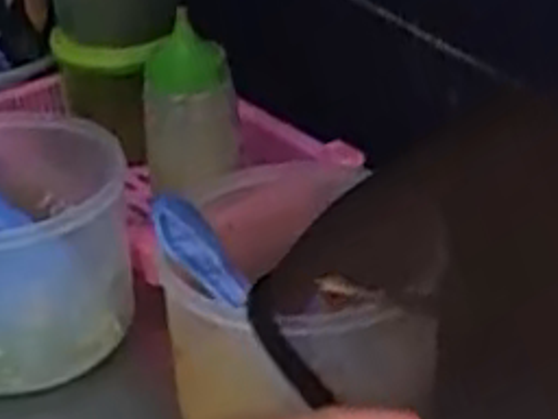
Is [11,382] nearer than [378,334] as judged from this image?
No

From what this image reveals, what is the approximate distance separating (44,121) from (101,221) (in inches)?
5.75

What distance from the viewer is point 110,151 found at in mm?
837

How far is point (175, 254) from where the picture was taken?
2.277 ft

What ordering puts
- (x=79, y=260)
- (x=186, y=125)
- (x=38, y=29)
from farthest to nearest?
(x=38, y=29), (x=186, y=125), (x=79, y=260)

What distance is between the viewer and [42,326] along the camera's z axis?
0.786 m

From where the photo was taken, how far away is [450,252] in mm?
585

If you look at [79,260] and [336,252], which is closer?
[336,252]

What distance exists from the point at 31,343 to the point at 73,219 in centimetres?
12.2

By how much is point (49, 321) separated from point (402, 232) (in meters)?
0.323

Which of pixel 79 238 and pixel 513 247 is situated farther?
pixel 79 238

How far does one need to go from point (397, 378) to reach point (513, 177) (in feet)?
0.538

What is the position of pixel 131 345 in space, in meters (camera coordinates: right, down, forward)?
(-0.101, 0.093, 0.831)

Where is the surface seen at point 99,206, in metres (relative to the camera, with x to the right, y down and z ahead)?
(-0.109, -0.002, 0.739)

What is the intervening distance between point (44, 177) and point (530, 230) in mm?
405

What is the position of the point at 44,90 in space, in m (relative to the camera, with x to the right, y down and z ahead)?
(-0.211, -0.107, 1.106)

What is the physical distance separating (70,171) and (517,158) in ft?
1.342

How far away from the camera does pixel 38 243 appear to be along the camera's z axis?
71.8 cm

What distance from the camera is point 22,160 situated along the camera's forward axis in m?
0.872

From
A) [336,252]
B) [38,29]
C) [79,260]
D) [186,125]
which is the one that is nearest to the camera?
[336,252]

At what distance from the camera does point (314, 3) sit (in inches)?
39.74

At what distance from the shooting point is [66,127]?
0.844m

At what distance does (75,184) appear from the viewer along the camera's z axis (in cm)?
87.1
